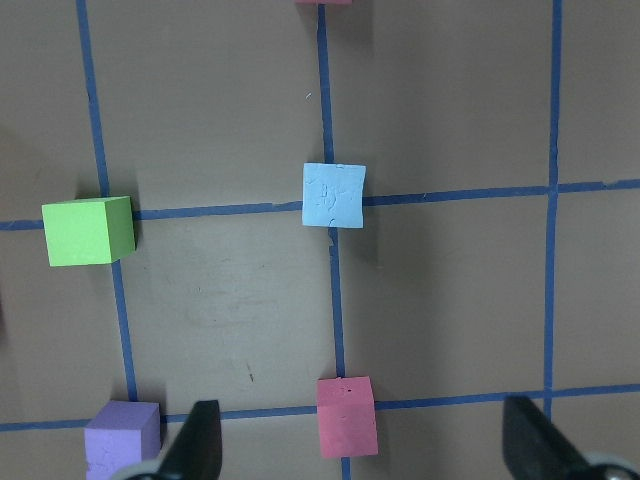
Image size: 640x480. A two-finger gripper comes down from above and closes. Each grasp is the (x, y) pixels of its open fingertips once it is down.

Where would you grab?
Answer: [[76, 189], [115, 269]]

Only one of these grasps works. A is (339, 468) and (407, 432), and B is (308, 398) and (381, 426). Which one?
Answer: B

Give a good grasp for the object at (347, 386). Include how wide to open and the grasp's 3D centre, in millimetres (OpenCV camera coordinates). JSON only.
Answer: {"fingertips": [[309, 416], [381, 410]], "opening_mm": 80, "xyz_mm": [25, 189, 512]}

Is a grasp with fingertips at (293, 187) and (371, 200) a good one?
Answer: Yes

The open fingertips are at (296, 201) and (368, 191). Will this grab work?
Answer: Yes

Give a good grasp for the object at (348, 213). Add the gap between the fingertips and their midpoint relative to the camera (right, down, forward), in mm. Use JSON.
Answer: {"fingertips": [[294, 193], [370, 195]], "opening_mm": 76, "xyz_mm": [10, -48, 466]}

